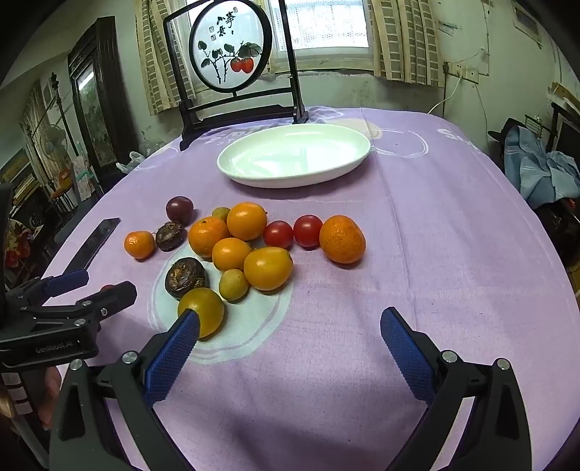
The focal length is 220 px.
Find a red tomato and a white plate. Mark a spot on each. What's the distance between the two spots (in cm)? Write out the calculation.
Red tomato: at (307, 226), depth ≈ 20.8 cm
White plate: at (289, 156), depth ≈ 37.4 cm
Gap in the image plane ≈ 14.3 cm
Depth gap = 37.4 − 20.8 = 16.6 cm
Straight-line distance = √(gap in the image plane² + depth gap²) = √(14.3² + 16.6²) = 21.9 cm
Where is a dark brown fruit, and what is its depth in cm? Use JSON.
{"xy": [186, 275], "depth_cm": 18.9}
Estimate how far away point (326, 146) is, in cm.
38.1
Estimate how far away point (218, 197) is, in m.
0.313
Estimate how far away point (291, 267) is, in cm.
18.3
